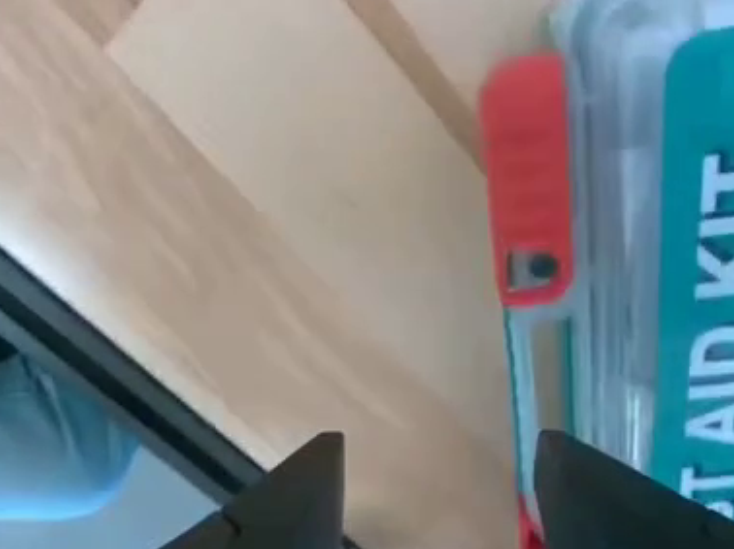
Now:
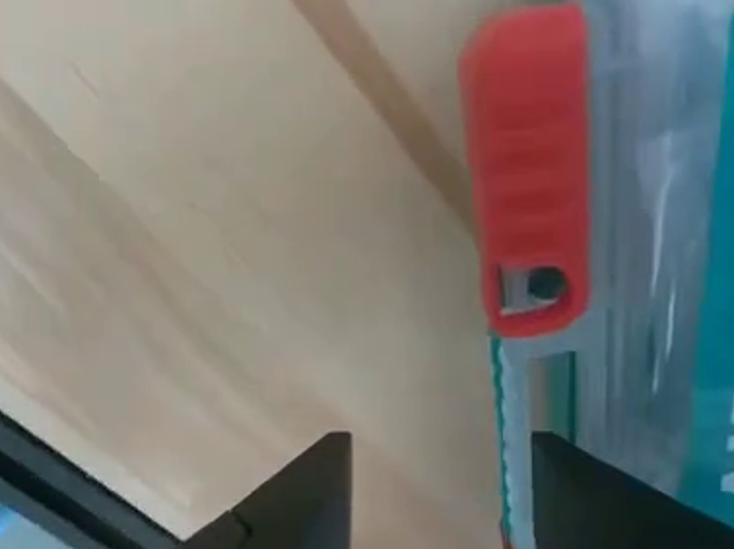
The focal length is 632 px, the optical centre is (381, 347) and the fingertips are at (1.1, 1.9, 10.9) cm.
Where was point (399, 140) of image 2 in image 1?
[454, 138]
